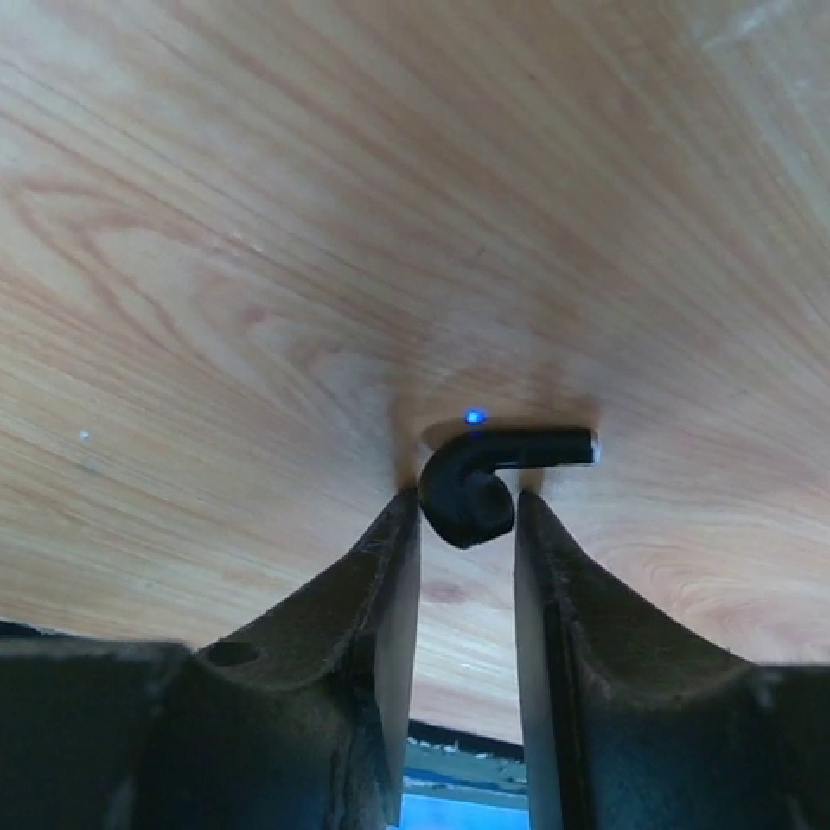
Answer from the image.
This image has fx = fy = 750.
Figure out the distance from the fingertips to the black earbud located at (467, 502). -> 0.010 m
